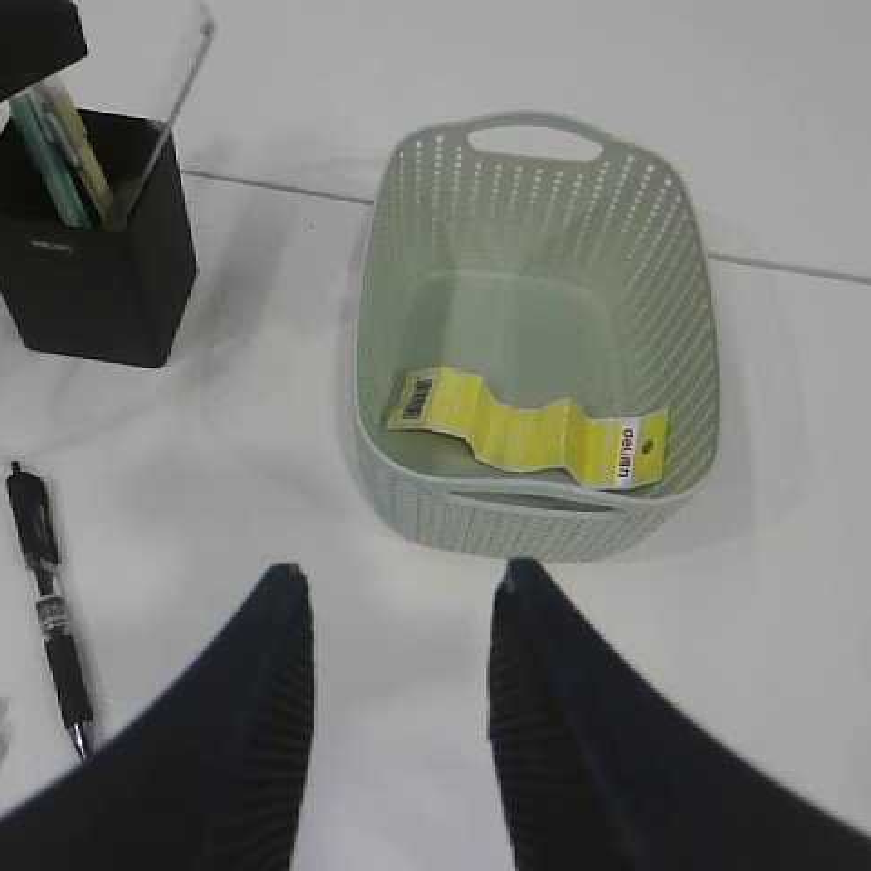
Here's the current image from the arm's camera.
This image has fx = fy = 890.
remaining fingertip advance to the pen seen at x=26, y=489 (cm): 27
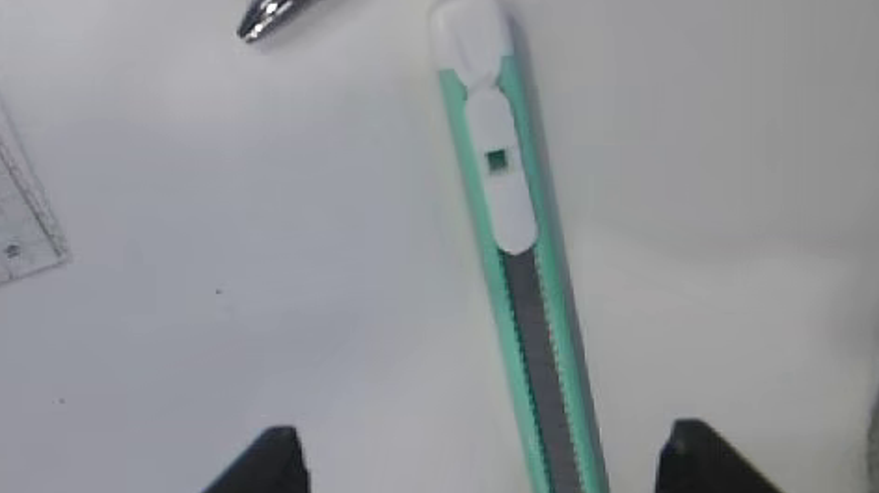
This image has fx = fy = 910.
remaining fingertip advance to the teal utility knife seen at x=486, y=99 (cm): 8
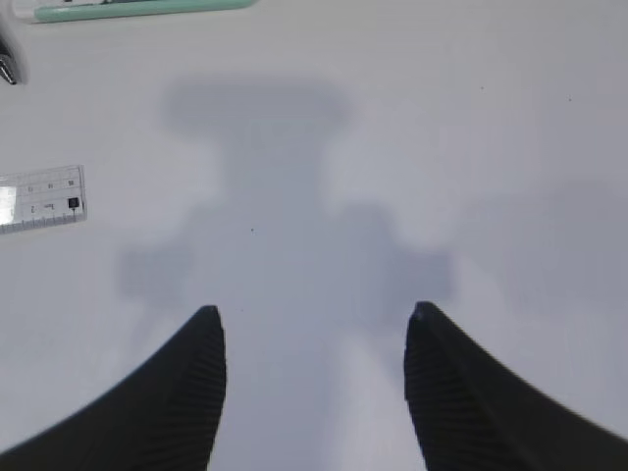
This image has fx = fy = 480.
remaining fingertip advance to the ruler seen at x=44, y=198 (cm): 14
